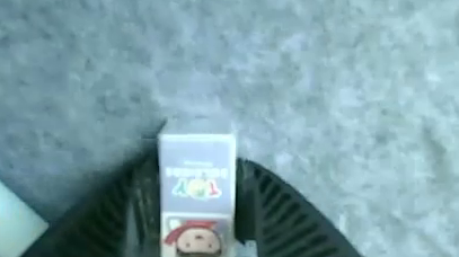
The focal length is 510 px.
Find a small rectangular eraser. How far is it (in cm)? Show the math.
Location: (196, 200)
Endpoints: (160, 237), (232, 237)
Size in pixels = 232 − 160 = 72 px
Real size ≈ 1.6 cm
Depth = focal length × real size / size in pixels = 510 × 1.6 / 72 = 11.3 cm
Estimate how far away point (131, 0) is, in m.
0.11
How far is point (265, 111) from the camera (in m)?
0.12
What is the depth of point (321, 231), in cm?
9.7
